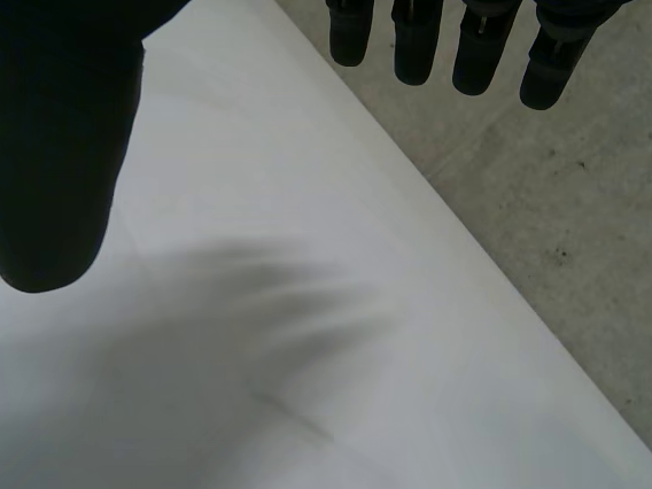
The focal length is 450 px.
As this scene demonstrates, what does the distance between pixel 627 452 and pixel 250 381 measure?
47.7 centimetres

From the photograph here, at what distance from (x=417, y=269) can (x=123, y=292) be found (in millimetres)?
277

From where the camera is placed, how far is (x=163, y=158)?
26.3 centimetres

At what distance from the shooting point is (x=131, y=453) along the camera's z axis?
144 mm

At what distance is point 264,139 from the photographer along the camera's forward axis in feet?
1.233

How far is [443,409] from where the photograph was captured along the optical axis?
28.1 centimetres

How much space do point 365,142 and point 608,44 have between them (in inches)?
12.94

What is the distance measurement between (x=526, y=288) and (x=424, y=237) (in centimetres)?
22.5

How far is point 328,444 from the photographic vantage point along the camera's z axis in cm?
20.0

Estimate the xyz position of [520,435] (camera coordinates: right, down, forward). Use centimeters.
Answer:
(14.2, 13.9, 32.5)

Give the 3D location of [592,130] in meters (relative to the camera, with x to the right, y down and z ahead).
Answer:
(0.342, -0.147, 0.573)

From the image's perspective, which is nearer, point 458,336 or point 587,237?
point 458,336

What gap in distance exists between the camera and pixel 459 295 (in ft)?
1.436

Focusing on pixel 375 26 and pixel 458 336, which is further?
pixel 375 26

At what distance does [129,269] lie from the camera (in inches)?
7.60

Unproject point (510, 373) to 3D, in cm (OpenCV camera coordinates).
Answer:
(16.1, 11.3, 39.3)

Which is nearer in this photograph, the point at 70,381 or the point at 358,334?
the point at 70,381

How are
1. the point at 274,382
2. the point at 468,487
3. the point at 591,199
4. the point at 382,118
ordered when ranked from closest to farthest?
the point at 274,382 < the point at 468,487 < the point at 591,199 < the point at 382,118

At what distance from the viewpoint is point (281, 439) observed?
18.5 cm

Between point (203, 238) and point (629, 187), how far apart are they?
543 mm

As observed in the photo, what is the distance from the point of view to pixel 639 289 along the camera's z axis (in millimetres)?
544

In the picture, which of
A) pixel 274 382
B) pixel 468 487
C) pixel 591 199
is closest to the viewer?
pixel 274 382

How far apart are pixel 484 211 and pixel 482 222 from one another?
0.050 feet
